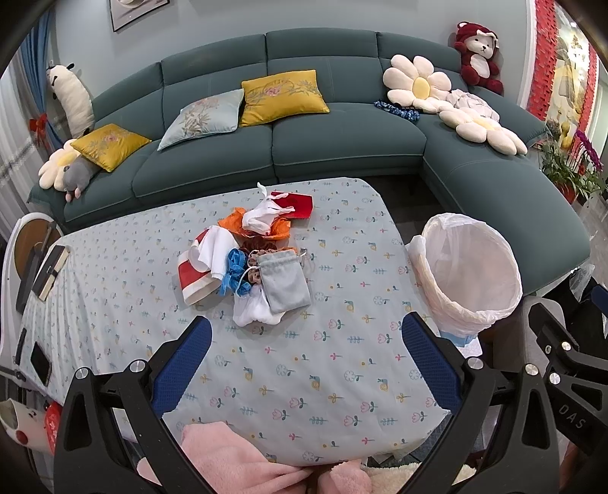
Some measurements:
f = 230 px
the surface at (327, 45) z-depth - 1033 mm
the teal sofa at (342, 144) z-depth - 883 mm
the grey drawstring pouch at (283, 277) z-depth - 356 mm
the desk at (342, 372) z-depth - 294 mm
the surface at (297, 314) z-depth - 360 mm
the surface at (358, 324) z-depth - 340 mm
